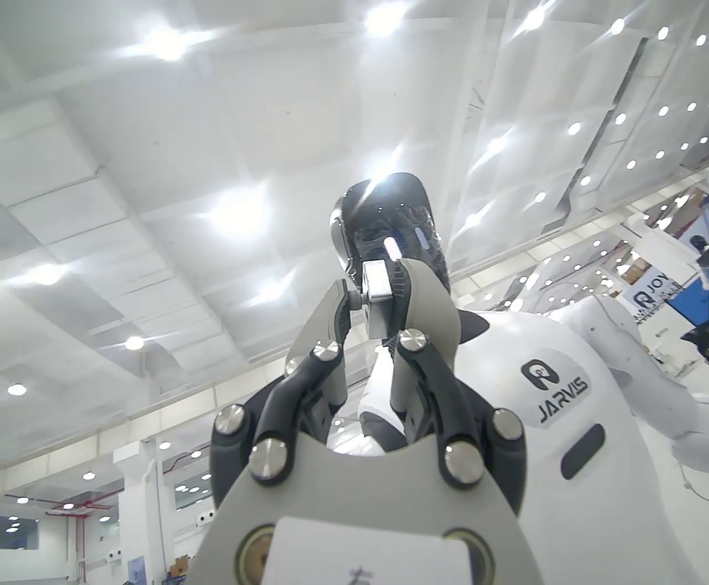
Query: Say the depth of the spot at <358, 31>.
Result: Approx. 229.9 cm.
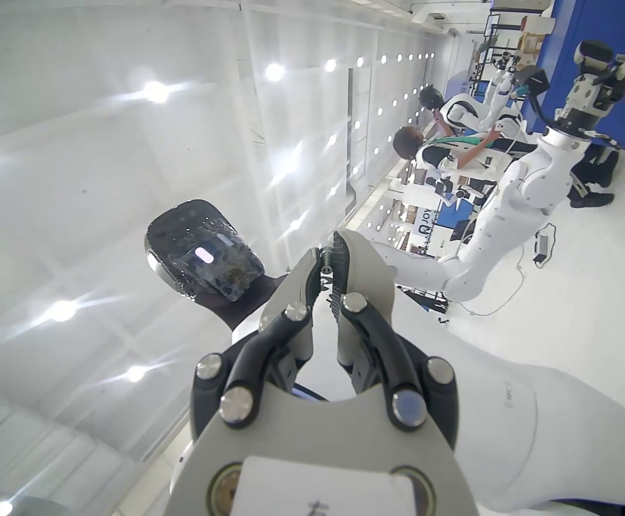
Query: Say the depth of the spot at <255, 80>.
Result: Approx. 299.6 cm.
